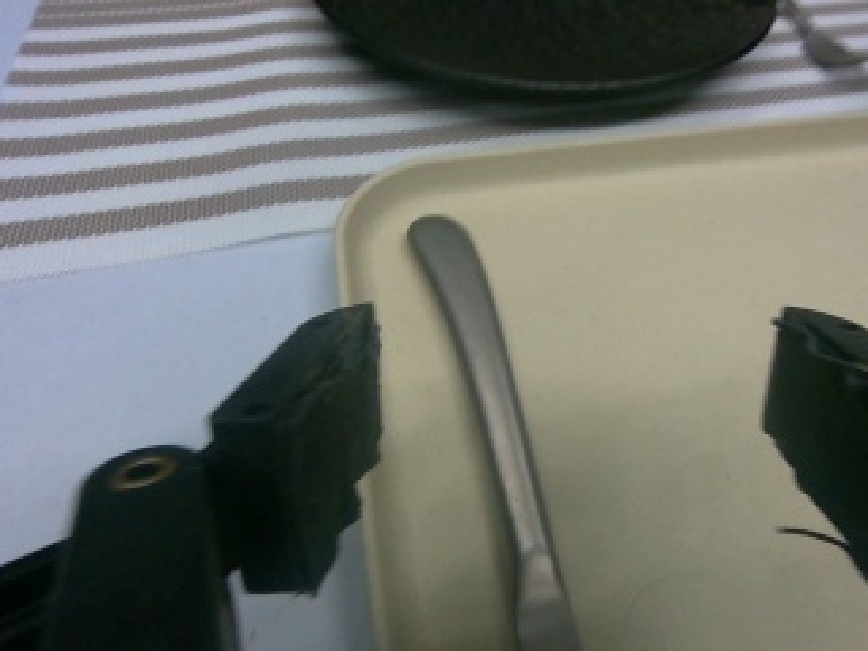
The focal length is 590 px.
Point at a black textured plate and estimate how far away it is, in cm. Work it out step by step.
Pixel: (535, 47)
Edge pixels: (362, 47), (752, 47)
Size in pixels = 752 - 362 = 390 px
Real size: about 14.9 cm
Depth = focal length * real size / size in pixels = 590 * 14.9 / 390 = 22.5 cm
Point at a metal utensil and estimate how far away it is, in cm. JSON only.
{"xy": [438, 237], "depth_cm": 17.6}
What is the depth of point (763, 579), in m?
0.13
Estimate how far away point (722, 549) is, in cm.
13.0
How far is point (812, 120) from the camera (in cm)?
21.4
